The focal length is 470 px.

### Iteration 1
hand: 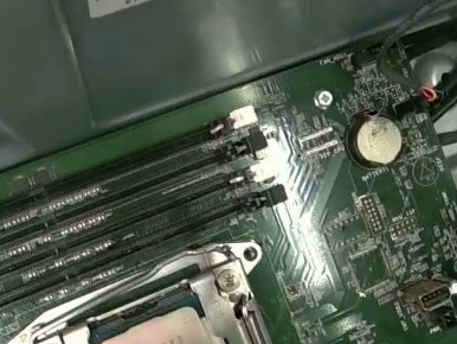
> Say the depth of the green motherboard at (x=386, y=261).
That's 19.8 cm.
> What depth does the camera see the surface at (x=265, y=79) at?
Depth: 19.0 cm.

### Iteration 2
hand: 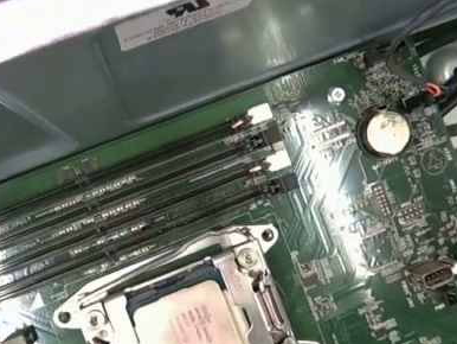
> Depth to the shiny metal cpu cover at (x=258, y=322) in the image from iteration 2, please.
19.9 cm or so.
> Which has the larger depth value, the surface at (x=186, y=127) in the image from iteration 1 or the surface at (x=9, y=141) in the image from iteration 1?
The surface at (x=186, y=127) in the image from iteration 1 is further away.
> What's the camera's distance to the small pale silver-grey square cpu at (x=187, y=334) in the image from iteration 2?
I'd estimate 19.2 cm.
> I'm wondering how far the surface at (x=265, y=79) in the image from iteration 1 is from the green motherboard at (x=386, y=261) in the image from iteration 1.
9.0 cm
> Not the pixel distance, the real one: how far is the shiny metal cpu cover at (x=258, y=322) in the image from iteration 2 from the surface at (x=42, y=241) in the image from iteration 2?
Straight line: 9.7 cm.
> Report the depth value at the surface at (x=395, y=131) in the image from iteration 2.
Looks like 21.3 cm.
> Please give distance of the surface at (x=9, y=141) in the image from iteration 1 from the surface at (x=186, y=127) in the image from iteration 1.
Estimated: 6.6 cm.
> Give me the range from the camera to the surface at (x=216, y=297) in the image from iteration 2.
It's about 19.5 cm away.
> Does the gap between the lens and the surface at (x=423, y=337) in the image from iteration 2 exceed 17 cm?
yes
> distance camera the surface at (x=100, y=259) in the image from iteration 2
19.5 cm from the camera.
